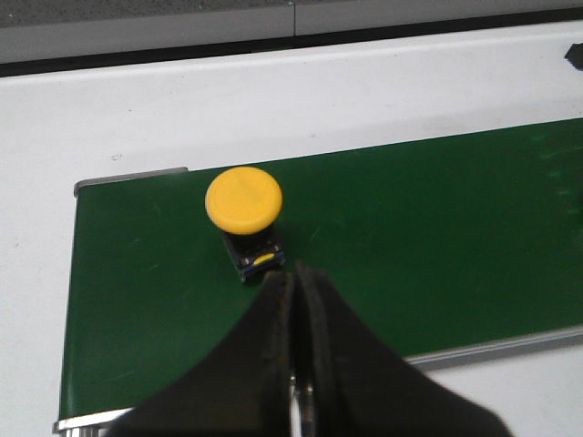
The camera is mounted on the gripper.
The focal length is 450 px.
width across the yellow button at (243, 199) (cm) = 3.9
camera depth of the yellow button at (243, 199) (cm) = 22.8
